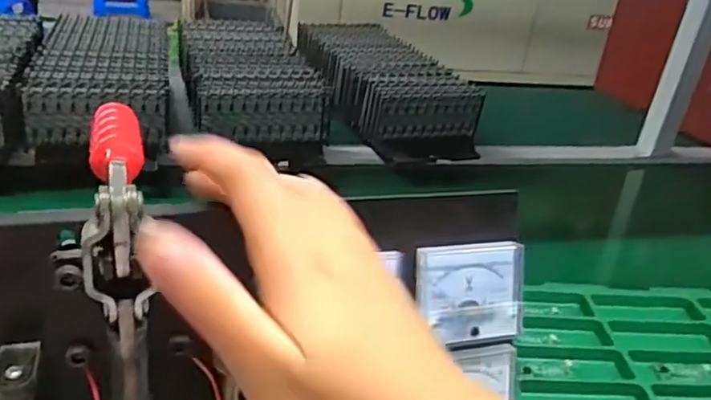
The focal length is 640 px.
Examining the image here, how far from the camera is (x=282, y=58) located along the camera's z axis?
97.2 centimetres

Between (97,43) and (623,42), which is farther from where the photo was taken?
(623,42)

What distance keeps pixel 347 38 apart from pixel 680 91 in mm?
558

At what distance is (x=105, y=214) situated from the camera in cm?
21.8

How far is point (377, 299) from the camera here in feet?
0.728

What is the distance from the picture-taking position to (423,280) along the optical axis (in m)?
0.365

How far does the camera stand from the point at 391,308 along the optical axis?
0.224m

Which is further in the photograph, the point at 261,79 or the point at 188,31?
the point at 188,31

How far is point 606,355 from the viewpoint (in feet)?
1.920

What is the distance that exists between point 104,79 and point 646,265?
0.993 metres

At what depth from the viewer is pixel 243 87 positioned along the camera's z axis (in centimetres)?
83.8

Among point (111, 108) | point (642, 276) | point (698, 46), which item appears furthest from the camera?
point (642, 276)

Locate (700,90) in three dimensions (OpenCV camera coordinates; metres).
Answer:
(0.593, -0.189, 1.106)

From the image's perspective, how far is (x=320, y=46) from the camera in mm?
1078

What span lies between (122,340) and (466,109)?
2.515 ft

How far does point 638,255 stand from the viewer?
122.6 cm

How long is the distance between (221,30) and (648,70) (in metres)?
0.767

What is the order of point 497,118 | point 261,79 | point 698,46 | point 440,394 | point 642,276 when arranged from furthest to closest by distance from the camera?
1. point 497,118
2. point 642,276
3. point 698,46
4. point 261,79
5. point 440,394

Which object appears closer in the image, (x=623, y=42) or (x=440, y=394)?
(x=440, y=394)

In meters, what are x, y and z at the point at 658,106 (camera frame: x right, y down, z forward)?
(0.512, -0.158, 1.086)

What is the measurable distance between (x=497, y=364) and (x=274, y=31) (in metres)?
0.865

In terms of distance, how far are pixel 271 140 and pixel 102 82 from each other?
0.220 meters

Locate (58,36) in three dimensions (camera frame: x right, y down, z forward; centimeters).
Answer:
(-42.5, -23.4, 92.0)
